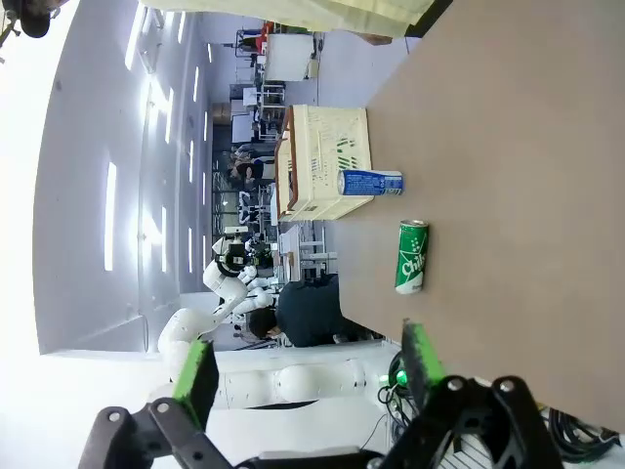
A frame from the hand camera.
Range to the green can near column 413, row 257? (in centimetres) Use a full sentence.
The green can near column 413, row 257 sits 61.8 centimetres from the camera.
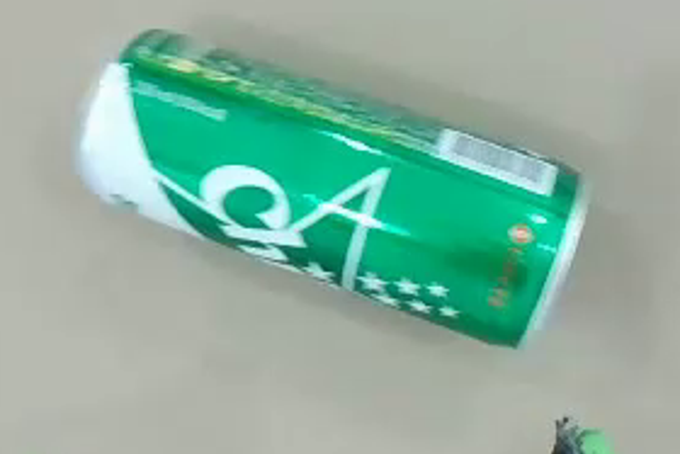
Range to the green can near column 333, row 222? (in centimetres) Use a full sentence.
The green can near column 333, row 222 sits 21.5 centimetres from the camera.
